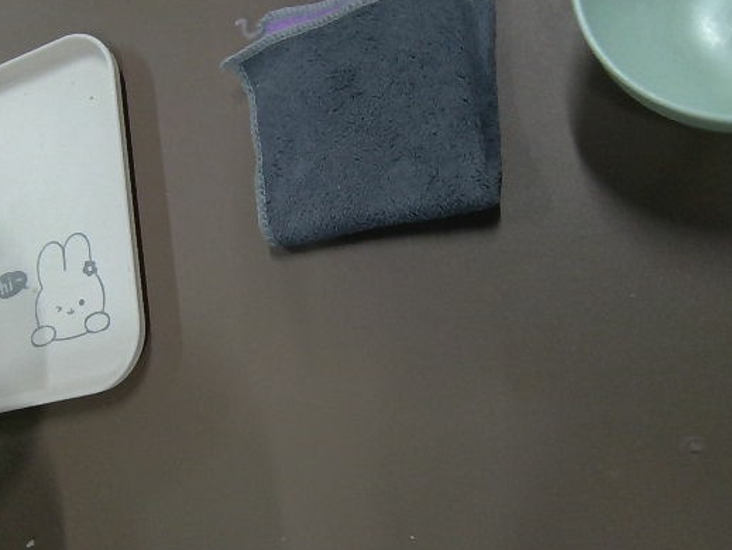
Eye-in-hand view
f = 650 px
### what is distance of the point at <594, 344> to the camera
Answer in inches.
11.3 inches

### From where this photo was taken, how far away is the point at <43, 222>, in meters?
0.407 meters

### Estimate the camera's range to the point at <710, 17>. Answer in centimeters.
28.0 centimeters

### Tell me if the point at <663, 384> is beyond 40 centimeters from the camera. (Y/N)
N

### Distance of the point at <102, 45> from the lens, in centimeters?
40.0 centimeters

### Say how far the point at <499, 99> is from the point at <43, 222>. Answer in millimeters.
286 millimeters

